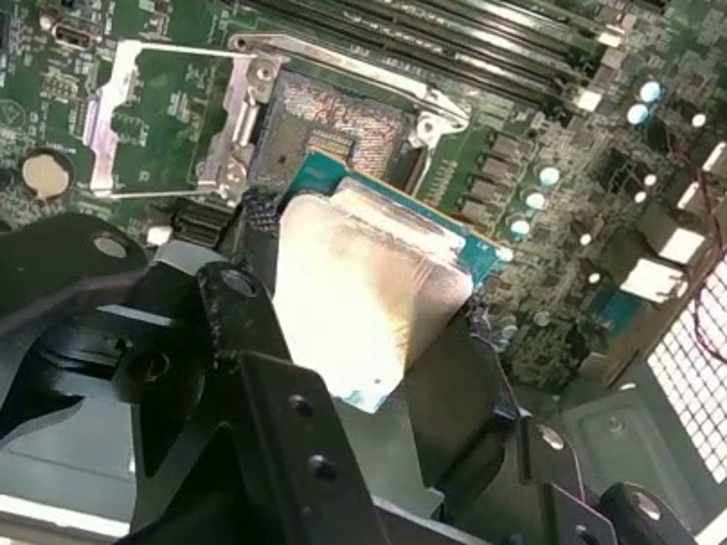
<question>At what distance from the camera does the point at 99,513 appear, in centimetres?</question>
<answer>21.4 centimetres</answer>
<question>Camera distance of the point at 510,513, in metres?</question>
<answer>0.099 metres</answer>
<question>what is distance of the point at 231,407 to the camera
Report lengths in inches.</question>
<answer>3.3 inches</answer>
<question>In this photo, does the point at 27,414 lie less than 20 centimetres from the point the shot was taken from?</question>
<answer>yes</answer>
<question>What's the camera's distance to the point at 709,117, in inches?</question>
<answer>12.1 inches</answer>
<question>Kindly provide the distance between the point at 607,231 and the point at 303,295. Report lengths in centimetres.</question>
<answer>23.0 centimetres</answer>
